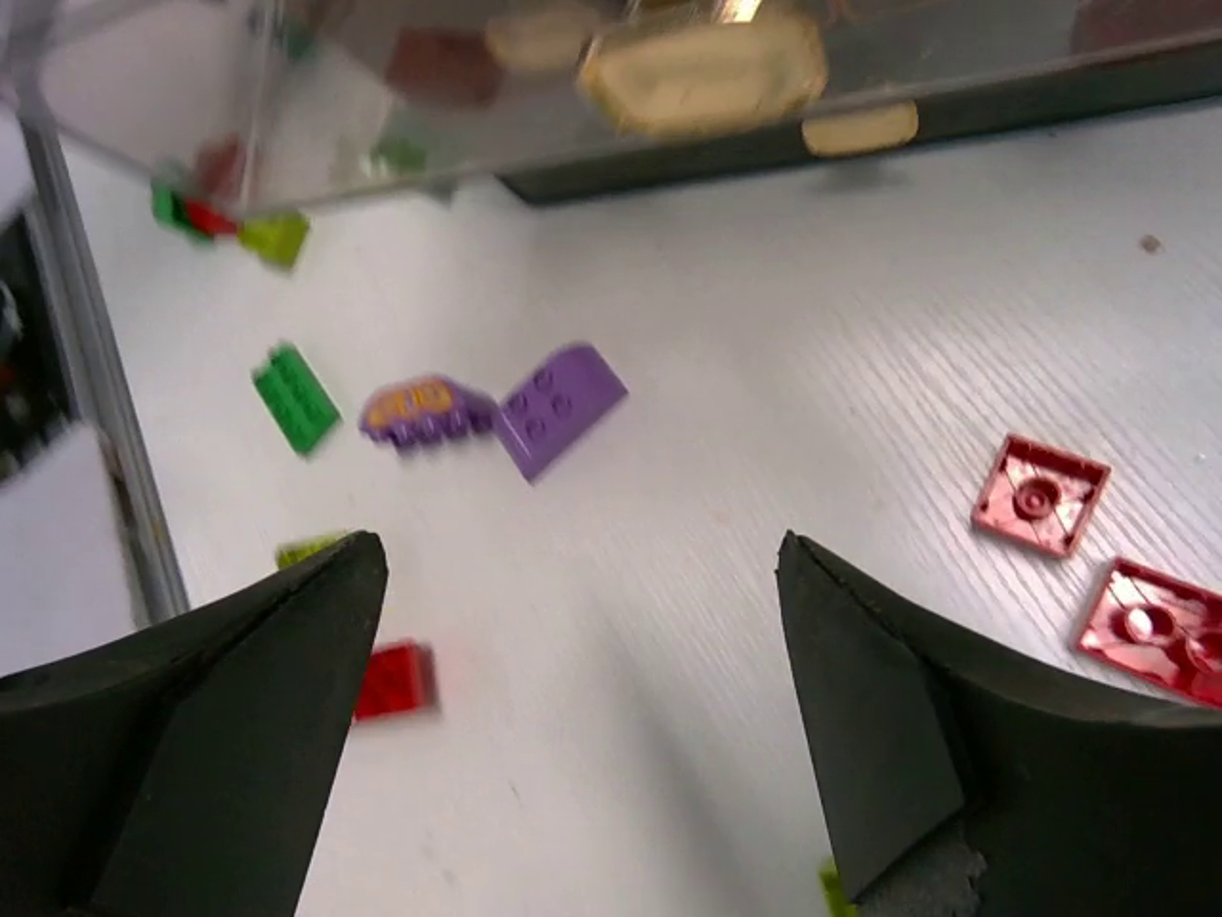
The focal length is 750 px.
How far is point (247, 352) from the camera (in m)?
0.456
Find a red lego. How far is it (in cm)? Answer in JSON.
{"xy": [1152, 625], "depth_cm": 22.9}
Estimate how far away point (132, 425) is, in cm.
50.0
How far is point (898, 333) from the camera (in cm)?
29.0
